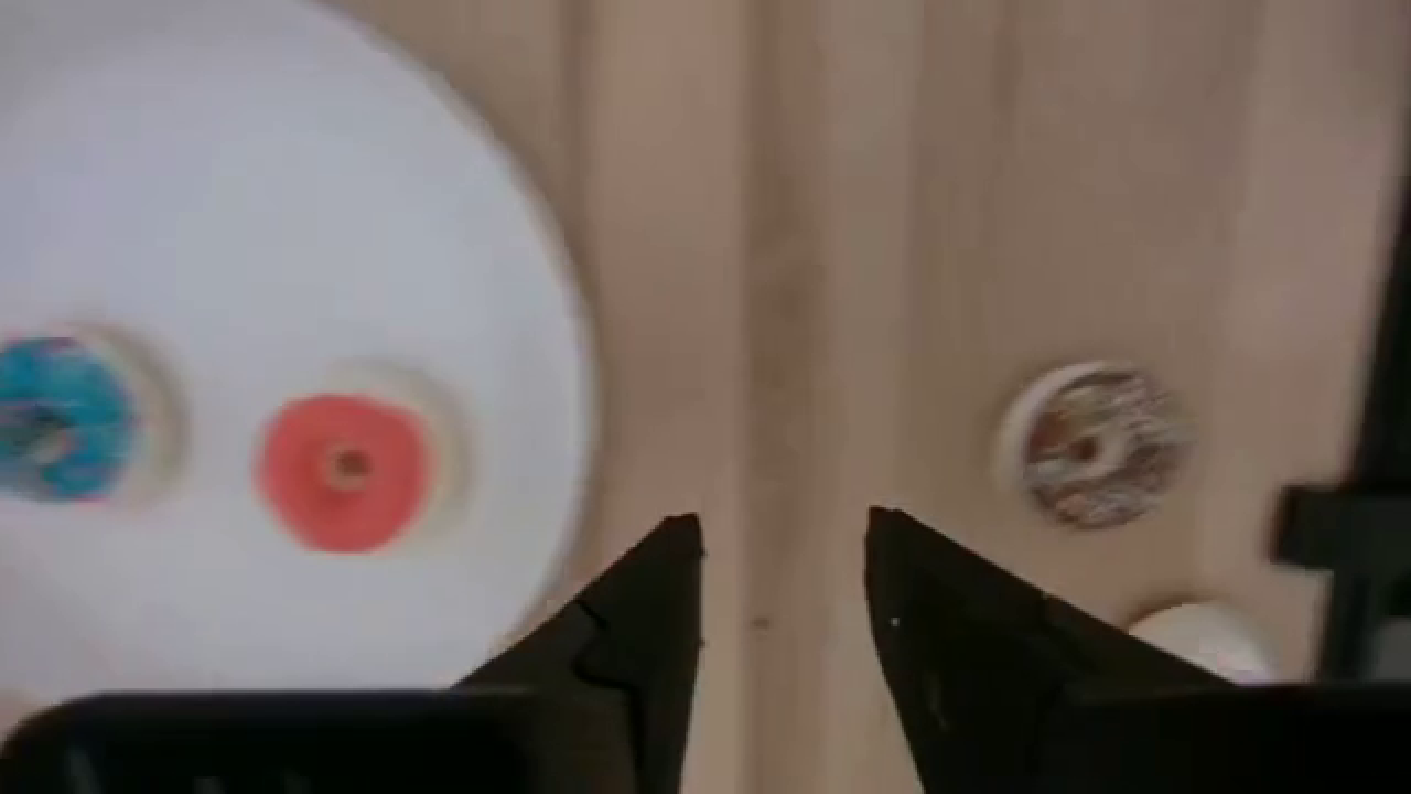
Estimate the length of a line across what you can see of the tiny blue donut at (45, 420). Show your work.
Physical size: about 4.3 cm
Opposite edges: (69, 338), (69, 501)
Apparent size = 501 - 338 = 163 px
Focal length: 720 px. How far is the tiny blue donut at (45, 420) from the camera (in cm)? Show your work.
Distance = focal length * physical size / apparent size = 720 * 4.3 / 163 = 19.0 cm
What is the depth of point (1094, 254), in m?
0.206
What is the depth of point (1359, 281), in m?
0.211
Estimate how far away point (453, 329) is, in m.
0.189
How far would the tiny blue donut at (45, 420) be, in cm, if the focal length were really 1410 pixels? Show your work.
Distance = focal length * physical size / apparent size = 1410 * 4.3 / 163 = 37.2 cm
